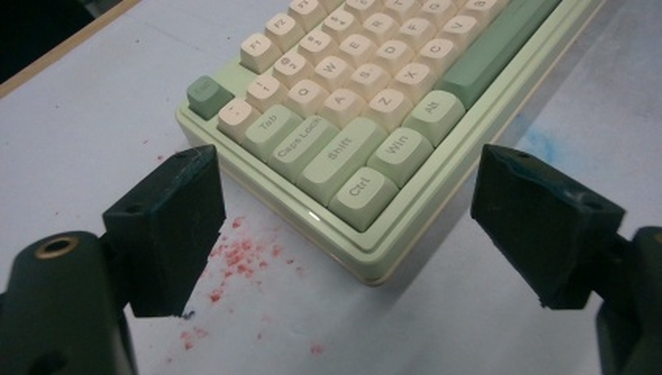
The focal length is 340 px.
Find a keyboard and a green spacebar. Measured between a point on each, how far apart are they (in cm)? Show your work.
Keyboard: pixel (355, 107), depth ≈ 15.1 cm
Green spacebar: pixel (467, 78), depth ≈ 14.3 cm
Difference in the image plane ≈ 4.8 cm
Depth difference = 15.1 − 14.3 = 0.8 cm
Straight-line distance = √(difference in the image plane² + depth difference²) = √(4.8² + 0.8²) = 4.9 cm
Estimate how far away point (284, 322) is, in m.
0.136
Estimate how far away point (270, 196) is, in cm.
14.7
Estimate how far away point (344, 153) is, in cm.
13.7
